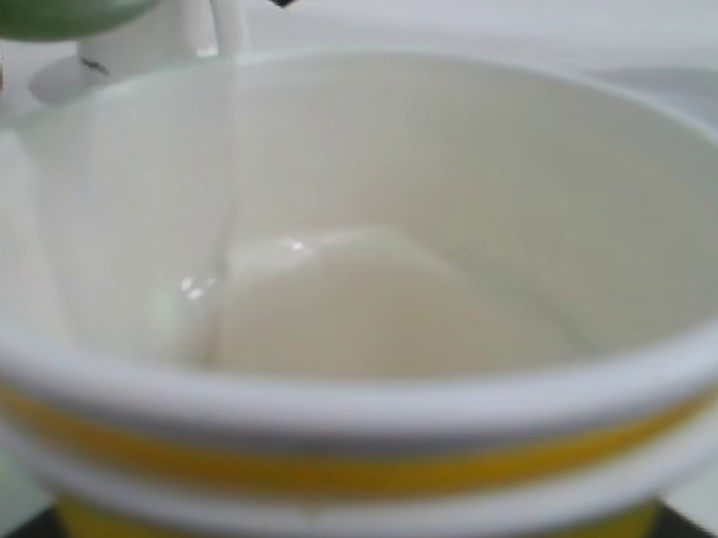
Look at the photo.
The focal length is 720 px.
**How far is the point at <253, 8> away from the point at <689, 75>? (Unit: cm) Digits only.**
26.7

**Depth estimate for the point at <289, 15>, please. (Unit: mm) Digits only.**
453

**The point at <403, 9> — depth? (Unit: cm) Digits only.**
45.8

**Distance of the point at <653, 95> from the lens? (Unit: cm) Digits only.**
35.3

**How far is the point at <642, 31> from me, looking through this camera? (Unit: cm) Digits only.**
41.8

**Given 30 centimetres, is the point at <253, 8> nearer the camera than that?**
no

